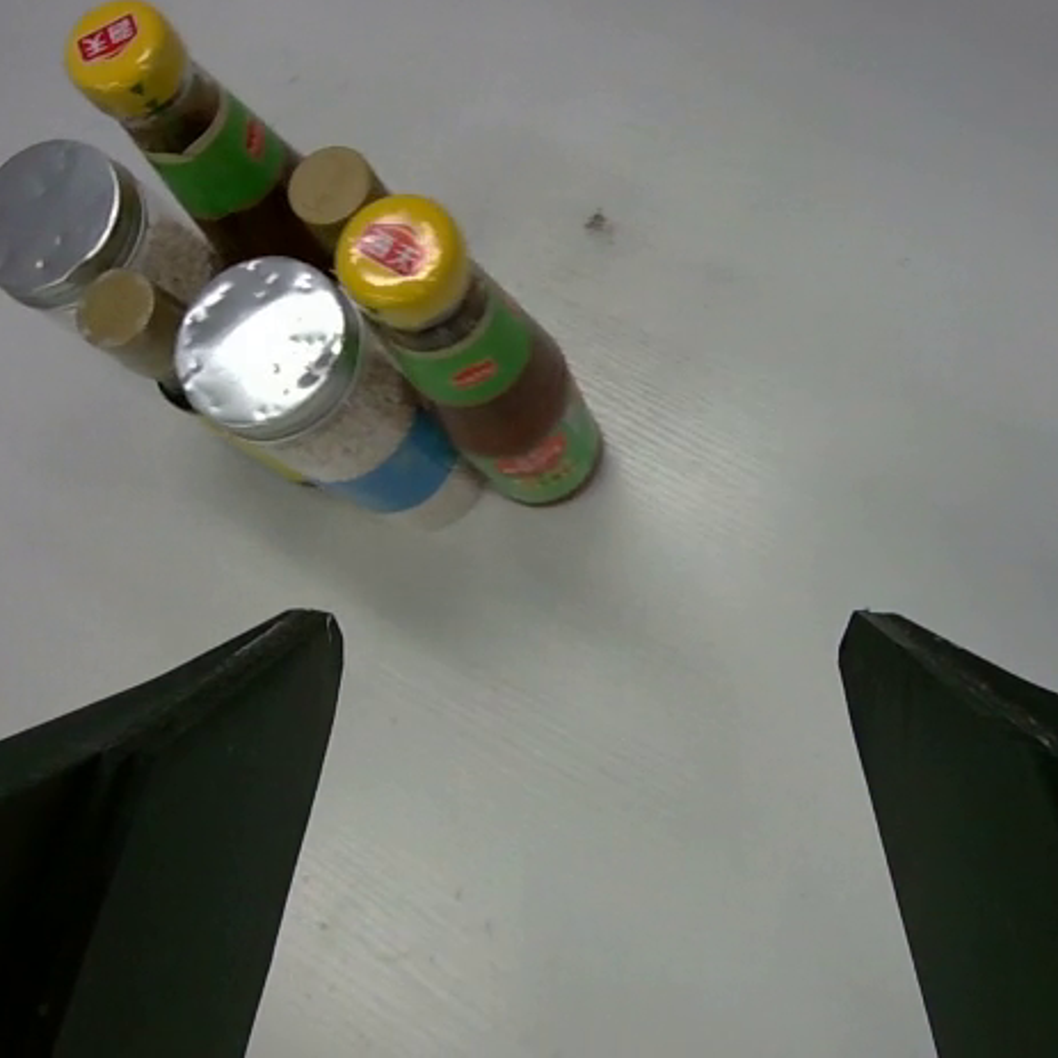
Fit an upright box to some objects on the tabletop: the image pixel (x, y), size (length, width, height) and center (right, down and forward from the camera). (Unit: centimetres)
1. yellow-capped sauce bottle: [503, 391], [4.3, 4.2, 18.8], [-0.5, -4.5, 31.2] cm

